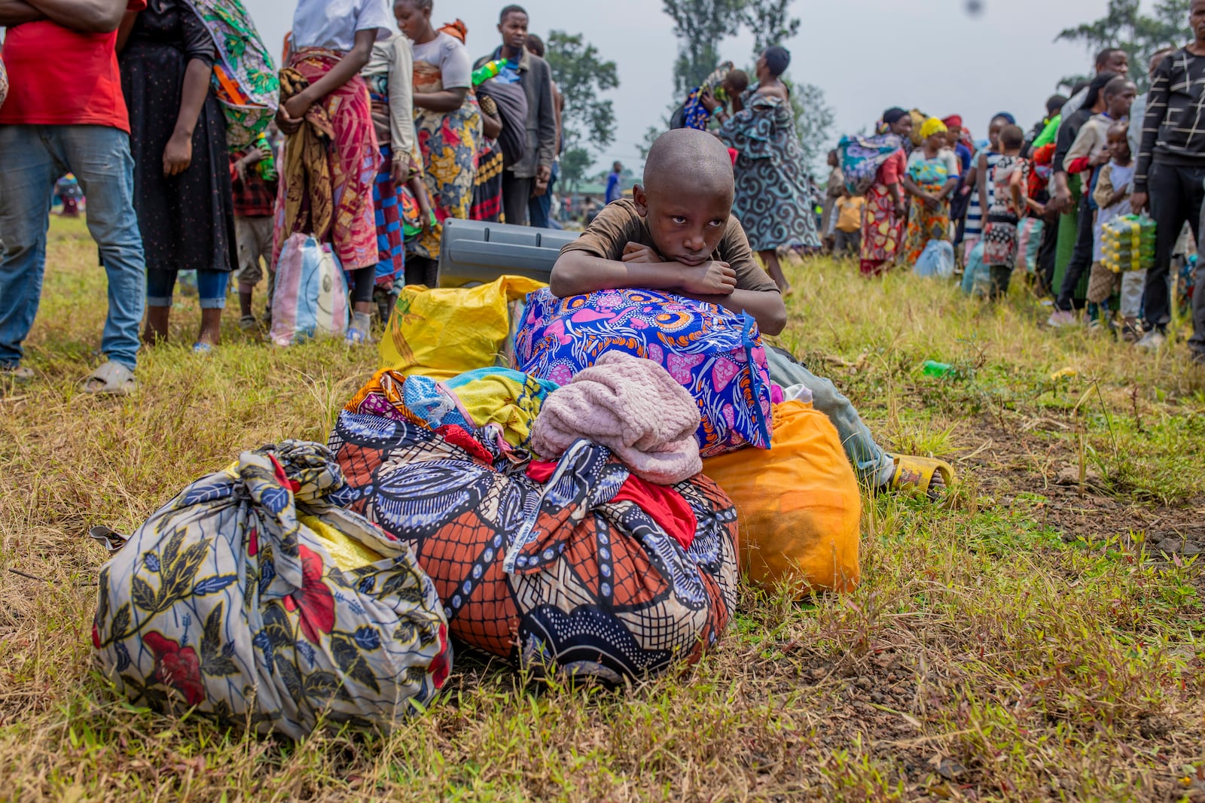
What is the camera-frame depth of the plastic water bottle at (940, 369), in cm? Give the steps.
Edges: (922, 366), (957, 373)
Real span across the view ≈ 17.3 cm
Span in pixels = √((957 − 922)² + (373 − 366)²) = 36 px
Focal length ≈ 860 px
Distance from the camera = focal length × real span / span in pixels = 860 × 17.3 / 36 = 413.3 cm
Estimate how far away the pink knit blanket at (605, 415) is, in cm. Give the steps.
Edges: (534, 422), (700, 421)
Real span across the view ≈ 36.1 cm
Span in pixels = √((700 − 534)² + (422 − 421)²) = 166 px
Distance from the camera = focal length × real span / span in pixels = 860 × 36.1 / 166 = 187.0 cm
